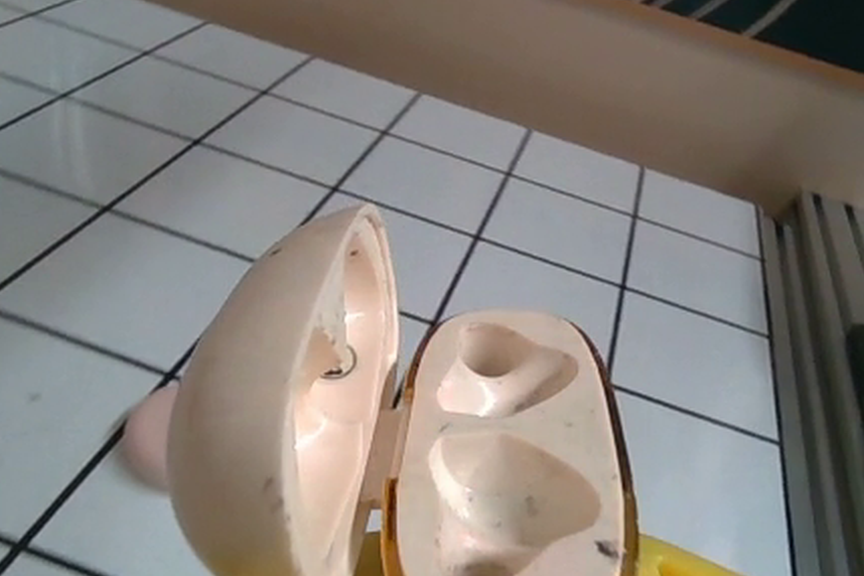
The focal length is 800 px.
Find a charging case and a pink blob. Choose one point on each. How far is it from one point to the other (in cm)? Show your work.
Charging case: pixel (498, 504), depth ≈ 7.8 cm
Pink blob: pixel (148, 438), depth ≈ 32.9 cm
Gap across the image ≈ 14.5 cm
Depth gap = 32.9 − 7.8 = 25.1 cm
Straight-line distance = √(gap across the image² + depth gap²) = √(14.5² + 25.1²) = 29.0 cm
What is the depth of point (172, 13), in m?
0.695
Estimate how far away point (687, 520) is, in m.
0.371
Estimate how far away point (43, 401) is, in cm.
33.8
